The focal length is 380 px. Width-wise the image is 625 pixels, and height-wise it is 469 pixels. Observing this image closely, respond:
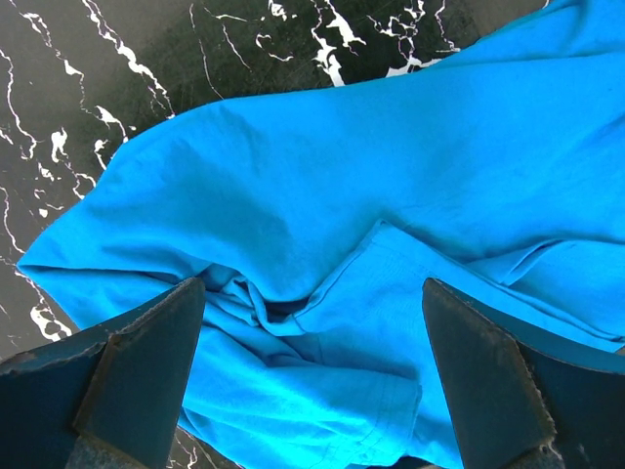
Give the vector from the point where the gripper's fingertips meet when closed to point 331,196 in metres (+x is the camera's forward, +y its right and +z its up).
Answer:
(0.067, 0.010, 0.043)

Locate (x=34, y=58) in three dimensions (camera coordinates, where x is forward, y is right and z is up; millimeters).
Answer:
(236, -175, 112)

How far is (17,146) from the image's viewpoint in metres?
0.256

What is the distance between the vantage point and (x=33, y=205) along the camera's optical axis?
10.58 inches

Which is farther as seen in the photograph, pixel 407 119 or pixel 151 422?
pixel 407 119

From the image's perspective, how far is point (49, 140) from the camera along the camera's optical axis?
0.251 metres

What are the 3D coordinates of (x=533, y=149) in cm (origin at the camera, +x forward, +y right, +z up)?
(19.4, 11.1, 4.6)

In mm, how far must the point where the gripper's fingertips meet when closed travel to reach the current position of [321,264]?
76

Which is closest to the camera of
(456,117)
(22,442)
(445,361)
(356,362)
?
(22,442)

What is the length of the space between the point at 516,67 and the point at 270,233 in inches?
5.99

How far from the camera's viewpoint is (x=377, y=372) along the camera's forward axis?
0.797ft

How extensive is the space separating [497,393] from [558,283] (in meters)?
0.157

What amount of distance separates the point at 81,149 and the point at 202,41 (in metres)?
0.110

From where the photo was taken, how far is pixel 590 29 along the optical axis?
179 millimetres

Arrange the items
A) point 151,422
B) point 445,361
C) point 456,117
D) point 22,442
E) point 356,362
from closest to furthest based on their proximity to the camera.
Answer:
point 22,442, point 151,422, point 445,361, point 456,117, point 356,362

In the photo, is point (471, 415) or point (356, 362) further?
point (356, 362)

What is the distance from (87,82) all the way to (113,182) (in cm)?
8.3

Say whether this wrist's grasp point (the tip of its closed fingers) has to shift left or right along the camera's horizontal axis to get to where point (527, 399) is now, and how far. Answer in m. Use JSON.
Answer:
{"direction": "right", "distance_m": 0.045}

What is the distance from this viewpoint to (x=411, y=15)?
19.6 cm

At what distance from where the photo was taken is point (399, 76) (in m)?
0.195

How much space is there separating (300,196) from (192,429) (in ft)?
0.633

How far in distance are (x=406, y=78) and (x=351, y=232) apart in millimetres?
86

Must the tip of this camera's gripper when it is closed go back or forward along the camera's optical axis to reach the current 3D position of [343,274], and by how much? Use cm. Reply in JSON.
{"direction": "forward", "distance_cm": 7.3}

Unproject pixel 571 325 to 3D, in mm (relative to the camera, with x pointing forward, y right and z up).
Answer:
(214, 144, -49)

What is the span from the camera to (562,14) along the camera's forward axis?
180 millimetres

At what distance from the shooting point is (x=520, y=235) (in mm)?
215

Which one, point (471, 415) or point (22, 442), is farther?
point (471, 415)
